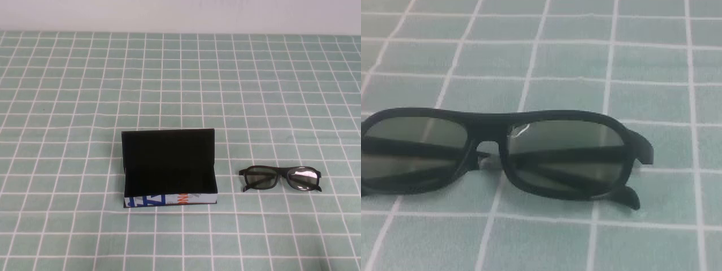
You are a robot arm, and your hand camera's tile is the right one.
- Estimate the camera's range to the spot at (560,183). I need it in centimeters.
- About 33.8 centimeters.
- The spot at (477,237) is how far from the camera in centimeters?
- About 31.6 centimeters.
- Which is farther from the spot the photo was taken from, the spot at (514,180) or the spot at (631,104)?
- The spot at (631,104).
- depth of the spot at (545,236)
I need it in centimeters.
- About 31.4 centimeters.
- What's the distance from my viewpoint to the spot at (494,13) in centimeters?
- About 49.5 centimeters.
